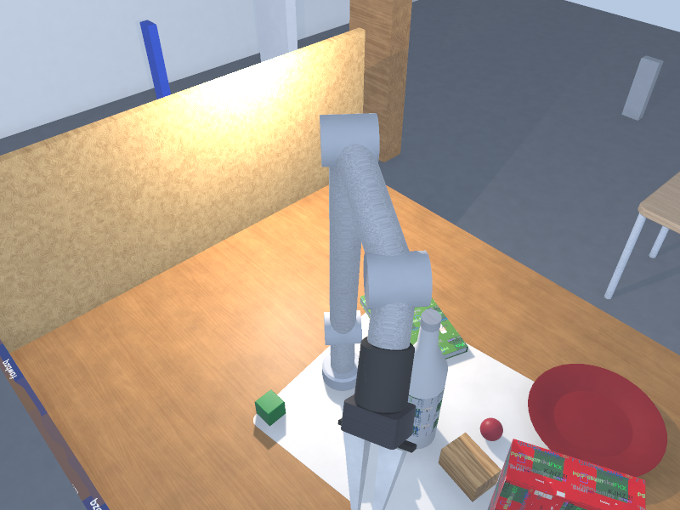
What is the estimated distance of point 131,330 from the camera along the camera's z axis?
1.24 meters

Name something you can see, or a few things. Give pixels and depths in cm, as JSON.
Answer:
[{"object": "cube", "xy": [270, 407], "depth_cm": 104.7}, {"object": "bottle", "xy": [427, 380], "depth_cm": 90.1}]

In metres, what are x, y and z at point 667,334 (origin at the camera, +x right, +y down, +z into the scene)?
(1.265, 0.307, 2.262)

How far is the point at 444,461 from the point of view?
98.7 centimetres

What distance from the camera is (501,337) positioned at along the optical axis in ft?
4.00

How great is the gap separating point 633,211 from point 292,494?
8.148ft

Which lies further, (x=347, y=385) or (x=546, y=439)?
(x=347, y=385)

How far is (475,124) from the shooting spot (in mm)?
3483

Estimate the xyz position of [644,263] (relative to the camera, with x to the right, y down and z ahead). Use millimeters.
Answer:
(1334, 39, 2563)

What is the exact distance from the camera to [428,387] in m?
0.91

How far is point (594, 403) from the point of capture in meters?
1.09

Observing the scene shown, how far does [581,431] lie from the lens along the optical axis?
104.9 centimetres

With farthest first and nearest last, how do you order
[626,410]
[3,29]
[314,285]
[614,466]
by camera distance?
[3,29]
[314,285]
[626,410]
[614,466]

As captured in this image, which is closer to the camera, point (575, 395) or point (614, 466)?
point (614, 466)

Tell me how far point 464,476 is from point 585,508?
24.6 cm

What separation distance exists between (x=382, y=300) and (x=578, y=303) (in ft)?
2.77

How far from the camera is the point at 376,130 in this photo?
25.71 inches

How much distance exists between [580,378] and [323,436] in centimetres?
50.6
